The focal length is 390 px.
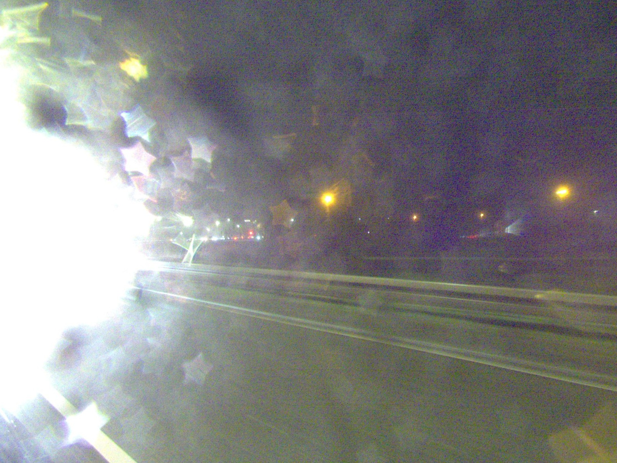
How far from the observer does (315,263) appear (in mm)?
12831

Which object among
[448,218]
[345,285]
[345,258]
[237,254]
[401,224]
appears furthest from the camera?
[237,254]

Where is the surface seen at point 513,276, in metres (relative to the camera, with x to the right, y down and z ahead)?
(4.62, 0.99, 8.64)

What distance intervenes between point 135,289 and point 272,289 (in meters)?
4.75

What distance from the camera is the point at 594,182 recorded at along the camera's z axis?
24.7ft

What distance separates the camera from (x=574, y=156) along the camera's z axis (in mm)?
7608

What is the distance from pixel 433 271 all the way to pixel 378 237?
1965 mm

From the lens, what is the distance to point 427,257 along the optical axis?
8.73m

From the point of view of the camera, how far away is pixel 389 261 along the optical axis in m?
9.52

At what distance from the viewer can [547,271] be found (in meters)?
7.86

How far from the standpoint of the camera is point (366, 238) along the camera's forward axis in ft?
34.4

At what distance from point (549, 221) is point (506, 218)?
1.04 metres

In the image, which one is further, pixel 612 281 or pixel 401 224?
pixel 401 224

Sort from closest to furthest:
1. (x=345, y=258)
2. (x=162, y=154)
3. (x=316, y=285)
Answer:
(x=162, y=154), (x=316, y=285), (x=345, y=258)

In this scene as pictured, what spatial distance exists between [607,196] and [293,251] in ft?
28.4

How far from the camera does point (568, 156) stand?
7741 millimetres

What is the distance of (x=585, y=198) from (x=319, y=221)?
700 centimetres

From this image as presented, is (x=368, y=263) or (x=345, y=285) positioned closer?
(x=345, y=285)

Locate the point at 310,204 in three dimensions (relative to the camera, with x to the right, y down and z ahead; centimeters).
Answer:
(7, -79, 1172)

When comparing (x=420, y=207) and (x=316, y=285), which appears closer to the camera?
(x=316, y=285)

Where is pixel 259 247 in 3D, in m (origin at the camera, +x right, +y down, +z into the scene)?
(-1.64, 0.50, 12.98)

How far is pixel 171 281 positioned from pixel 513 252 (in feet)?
30.5

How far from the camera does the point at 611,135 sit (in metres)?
6.99
